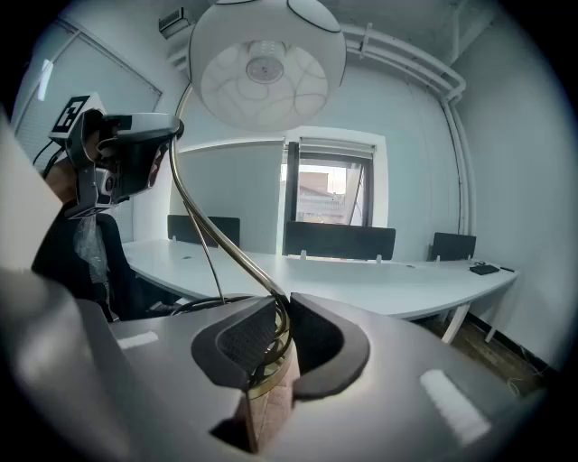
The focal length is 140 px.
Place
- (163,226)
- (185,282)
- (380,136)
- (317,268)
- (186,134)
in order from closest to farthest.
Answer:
(185,282)
(317,268)
(380,136)
(186,134)
(163,226)

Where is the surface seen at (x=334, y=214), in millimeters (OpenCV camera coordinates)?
(502, -159, 1415)

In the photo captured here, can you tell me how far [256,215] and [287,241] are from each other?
391 millimetres

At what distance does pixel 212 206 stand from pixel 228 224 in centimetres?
36.3

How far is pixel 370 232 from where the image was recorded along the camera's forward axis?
2.806ft

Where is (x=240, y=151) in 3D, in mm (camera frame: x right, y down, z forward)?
(-432, -717, 1119)

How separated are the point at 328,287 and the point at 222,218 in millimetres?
869

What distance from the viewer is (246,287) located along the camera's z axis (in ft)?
1.627

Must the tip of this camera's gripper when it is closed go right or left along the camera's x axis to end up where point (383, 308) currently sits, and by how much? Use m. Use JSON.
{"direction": "right", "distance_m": 0.335}

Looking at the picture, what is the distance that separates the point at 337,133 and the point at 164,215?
1881 mm

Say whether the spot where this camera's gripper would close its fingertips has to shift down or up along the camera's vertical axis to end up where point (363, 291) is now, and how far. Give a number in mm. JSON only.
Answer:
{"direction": "down", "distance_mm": 208}

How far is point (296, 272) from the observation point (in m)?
0.681

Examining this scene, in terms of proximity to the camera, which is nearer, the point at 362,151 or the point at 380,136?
the point at 380,136

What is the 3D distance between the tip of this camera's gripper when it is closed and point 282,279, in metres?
0.522

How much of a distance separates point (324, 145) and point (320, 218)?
70.7cm

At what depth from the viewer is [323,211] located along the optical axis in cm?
137.6

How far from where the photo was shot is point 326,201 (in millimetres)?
1353

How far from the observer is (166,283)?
1.400 ft

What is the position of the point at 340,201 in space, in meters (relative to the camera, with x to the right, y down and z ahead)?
(0.560, -0.289, 1.369)

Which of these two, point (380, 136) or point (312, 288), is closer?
point (312, 288)

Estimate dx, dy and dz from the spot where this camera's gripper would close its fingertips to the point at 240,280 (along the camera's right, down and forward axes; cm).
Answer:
(-19.4, 16.6, 44.1)

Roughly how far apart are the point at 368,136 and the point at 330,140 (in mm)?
322

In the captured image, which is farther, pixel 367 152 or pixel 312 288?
pixel 367 152

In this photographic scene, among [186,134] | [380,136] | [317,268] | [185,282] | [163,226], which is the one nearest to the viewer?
[185,282]

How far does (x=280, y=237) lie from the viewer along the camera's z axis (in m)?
1.198

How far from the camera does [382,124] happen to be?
0.851 meters

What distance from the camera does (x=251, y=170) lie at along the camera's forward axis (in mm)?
1119
